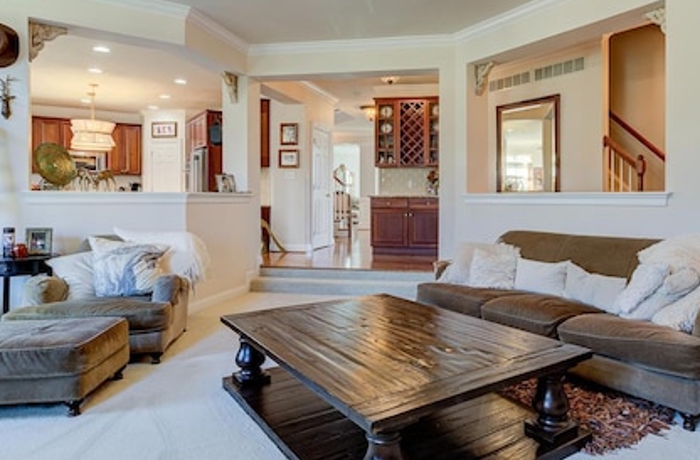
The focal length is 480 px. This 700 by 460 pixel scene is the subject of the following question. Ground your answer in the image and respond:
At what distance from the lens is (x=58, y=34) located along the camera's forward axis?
4541 millimetres

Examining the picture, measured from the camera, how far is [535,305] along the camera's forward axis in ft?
10.2

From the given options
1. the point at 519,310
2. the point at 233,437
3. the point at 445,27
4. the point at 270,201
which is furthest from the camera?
the point at 270,201

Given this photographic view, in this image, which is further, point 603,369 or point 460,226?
point 460,226

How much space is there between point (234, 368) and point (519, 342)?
2.03 m

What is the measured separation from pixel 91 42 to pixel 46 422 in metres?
4.43

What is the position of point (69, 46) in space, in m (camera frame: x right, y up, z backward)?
(-3.18, 2.15, -5.91)

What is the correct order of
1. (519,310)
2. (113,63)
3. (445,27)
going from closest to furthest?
(519,310) < (445,27) < (113,63)

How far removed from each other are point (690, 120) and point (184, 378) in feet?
13.0

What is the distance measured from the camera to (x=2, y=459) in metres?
2.47

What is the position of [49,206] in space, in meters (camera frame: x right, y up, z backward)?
(-2.53, 0.22, -4.51)

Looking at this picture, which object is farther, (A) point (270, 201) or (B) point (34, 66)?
(A) point (270, 201)

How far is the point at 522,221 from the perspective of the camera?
460cm

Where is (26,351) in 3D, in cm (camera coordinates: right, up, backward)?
(-166, -62, -284)

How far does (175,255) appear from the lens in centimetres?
438

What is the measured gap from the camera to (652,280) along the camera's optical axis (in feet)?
8.90

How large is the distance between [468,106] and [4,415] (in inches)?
180

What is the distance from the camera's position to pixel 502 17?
15.0 feet

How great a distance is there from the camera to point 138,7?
15.3 ft

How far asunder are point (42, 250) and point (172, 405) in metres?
2.18

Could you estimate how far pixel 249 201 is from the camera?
6.05m

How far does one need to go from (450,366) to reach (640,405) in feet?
4.36

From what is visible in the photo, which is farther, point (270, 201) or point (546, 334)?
point (270, 201)
